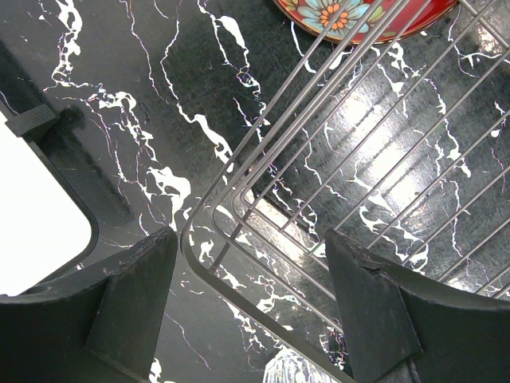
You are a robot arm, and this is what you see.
Q: How far away is the dish rack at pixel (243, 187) from the hand's fingertips? Report lengths in centimetres. Number only.
A: 11.0
Q: Fingertips: closer than 31 cm to the red dish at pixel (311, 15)?
A: Yes
